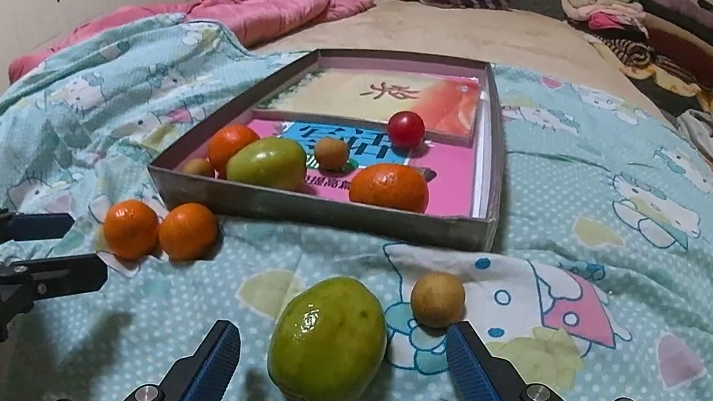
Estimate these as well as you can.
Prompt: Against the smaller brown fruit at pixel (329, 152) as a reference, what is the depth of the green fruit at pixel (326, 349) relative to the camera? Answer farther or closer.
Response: closer

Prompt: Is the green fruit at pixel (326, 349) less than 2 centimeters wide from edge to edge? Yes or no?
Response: no

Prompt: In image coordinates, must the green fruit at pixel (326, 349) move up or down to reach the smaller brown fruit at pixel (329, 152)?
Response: up

